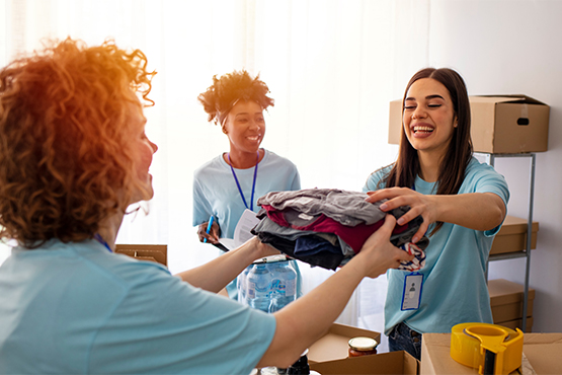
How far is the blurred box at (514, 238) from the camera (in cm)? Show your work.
Edge pixels: (493, 239), (536, 239)
Actual size: about 24.6 cm
Size in the image = 536 - 493 = 43 px
Focal length: about 450 px
Distance = focal length * actual size / size in the image = 450 * 24.6 / 43 = 257.4 cm
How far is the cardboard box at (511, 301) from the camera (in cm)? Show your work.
Edge pixels: (489, 294), (534, 294)
Actual size: about 26.5 cm
Size in the image = 534 - 489 = 45 px
Distance = focal length * actual size / size in the image = 450 * 26.5 / 45 = 265.0 cm
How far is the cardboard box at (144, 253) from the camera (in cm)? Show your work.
Edge pixels: (115, 251), (167, 252)
Actual size: about 17.4 cm
Size in the image = sqrt((167 - 115)^2 + (252 - 251)^2) = 52 px
Distance = focal length * actual size / size in the image = 450 * 17.4 / 52 = 150.6 cm
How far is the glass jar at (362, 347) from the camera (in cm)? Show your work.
Edge pixels: (348, 347), (377, 344)
Actual size: about 7.9 cm
Size in the image = sqrt((377 - 348)^2 + (347 - 344)^2) = 29 px
Distance = focal length * actual size / size in the image = 450 * 7.9 / 29 = 122.6 cm
